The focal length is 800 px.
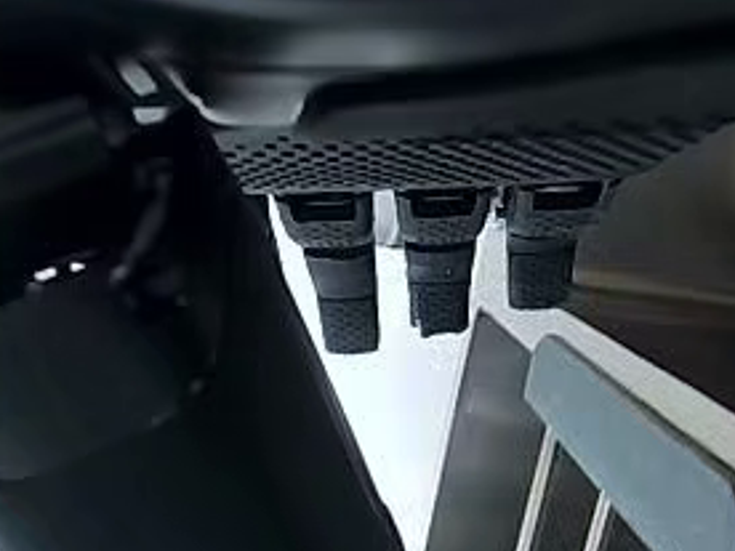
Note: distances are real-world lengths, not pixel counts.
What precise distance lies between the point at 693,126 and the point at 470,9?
0.02m

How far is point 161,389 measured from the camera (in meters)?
0.06

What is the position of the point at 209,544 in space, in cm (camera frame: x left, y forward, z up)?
(1.3, 6.1, -2.1)

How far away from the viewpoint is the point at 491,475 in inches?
19.84

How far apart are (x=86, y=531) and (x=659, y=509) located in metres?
0.20

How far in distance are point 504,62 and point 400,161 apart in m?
0.03

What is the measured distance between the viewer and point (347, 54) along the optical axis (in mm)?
55

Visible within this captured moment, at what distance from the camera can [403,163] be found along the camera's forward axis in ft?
0.26

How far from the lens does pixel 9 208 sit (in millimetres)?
55

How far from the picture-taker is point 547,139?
2.79 inches

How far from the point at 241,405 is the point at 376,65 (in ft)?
0.09

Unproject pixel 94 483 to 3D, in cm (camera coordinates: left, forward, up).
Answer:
(2.1, 5.8, -1.6)

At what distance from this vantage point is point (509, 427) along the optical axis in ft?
1.64

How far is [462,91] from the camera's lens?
0.06 m

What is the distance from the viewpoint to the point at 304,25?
52mm

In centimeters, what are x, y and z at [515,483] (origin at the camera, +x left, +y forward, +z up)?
(-9.4, 50.1, -13.3)
